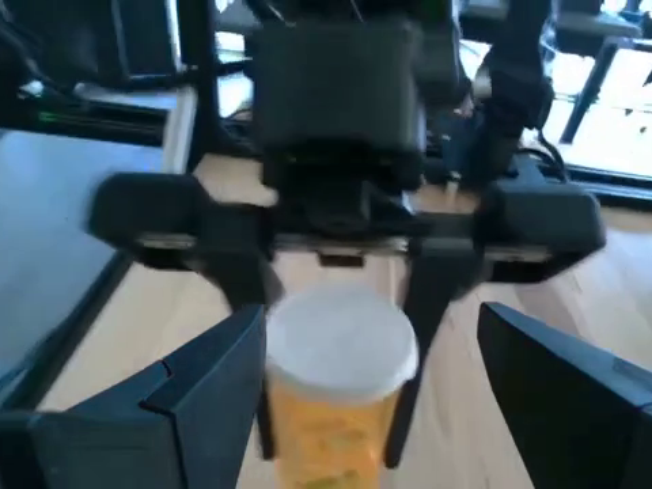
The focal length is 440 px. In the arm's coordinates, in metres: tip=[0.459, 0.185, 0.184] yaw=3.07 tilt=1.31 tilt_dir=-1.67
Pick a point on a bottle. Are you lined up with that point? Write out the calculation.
Bottle: pixel (332, 408)
Going straight down, the gripper lands: below the picture
Gap right in the picture ≈ -0.009 m
Gap up in the picture ≈ -0.004 m
Picture right, in the arm's axes = (cos(yaw), sin(yaw)) = (cos(3.07), sin(3.07)) = (-0.997, 0.072)
Picture up, in the arm's axes = (-sin(yaw), cos(yaw)) = (-0.072, -0.997)
Move = gap right × picture right + gap up × picture up = -0.009 × (-0.997, 0.072) + (-0.004) × (-0.072, -0.997) = (0.009, 0.003) m
New position = tip + move = (0.459, 0.185) + (0.009, 0.003) = (0.468, 0.188) m
Length of the move = √(0.009² + 0.003²) = 0.009 m
Lined up (within 0.02 m)? 0.009 < 0.02, so yes
